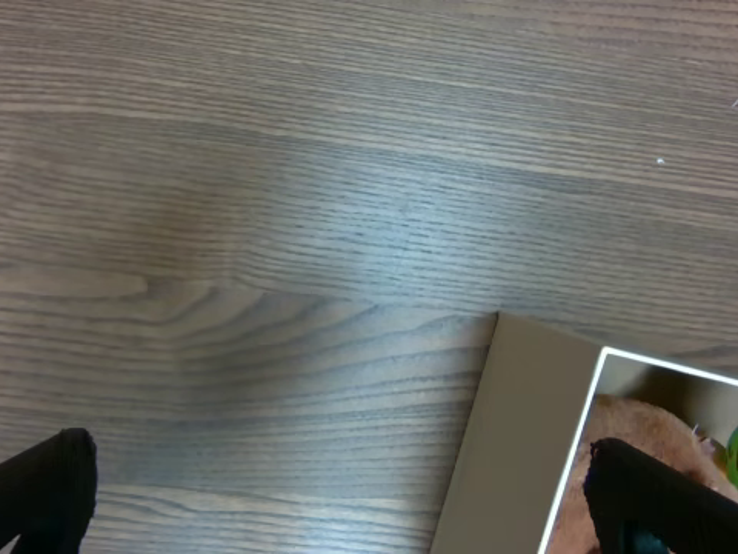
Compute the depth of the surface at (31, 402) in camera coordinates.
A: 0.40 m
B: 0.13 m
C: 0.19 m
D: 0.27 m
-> D
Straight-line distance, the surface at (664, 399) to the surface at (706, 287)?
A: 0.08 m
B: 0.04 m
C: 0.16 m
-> A
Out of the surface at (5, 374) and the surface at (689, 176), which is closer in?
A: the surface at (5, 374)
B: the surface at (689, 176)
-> A
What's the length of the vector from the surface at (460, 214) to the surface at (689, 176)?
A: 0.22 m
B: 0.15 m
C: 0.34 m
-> B
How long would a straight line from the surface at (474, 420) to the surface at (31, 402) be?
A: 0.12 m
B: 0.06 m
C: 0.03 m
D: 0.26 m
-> D
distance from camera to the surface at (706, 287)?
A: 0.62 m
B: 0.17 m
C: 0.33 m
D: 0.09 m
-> C
